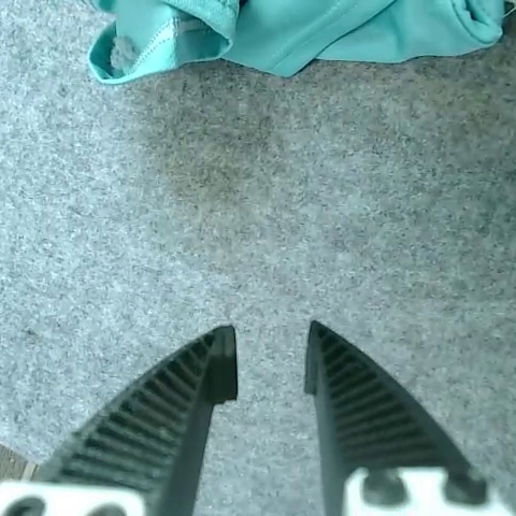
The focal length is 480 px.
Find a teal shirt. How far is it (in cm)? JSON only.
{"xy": [297, 32], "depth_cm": 22.6}
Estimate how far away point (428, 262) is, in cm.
24.8
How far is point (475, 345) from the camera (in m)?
0.25
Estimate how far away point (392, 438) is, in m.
0.09
